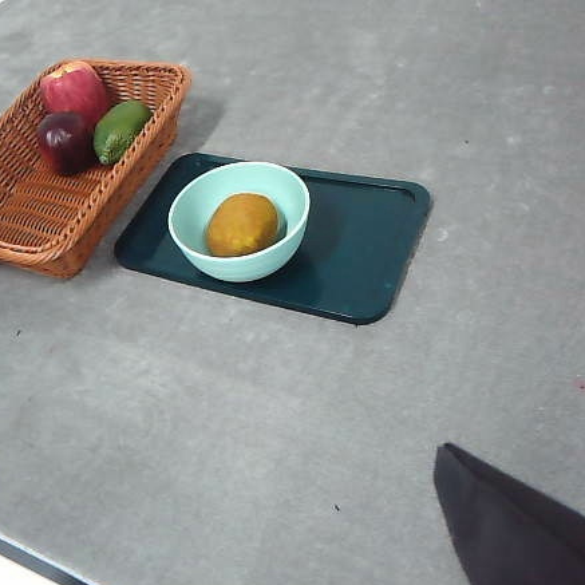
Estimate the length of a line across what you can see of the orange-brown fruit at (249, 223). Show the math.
Real span ≈ 6.4 cm
Edge pixels: (206, 227), (279, 221)
Apparent span = √((279 - 206)² + (227 - 221)²) = 73 px
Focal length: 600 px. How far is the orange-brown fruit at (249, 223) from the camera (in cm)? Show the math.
Distance from the camera = focal length · real span / apparent span = 600 · 6.4 / 73 = 52.6 cm
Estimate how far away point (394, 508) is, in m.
0.392
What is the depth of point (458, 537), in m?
0.112
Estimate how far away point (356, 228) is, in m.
0.542
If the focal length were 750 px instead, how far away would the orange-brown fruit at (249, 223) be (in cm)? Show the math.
Distance from the camera = focal length · real span / apparent span = 750 · 6.4 / 73 = 65.8 cm
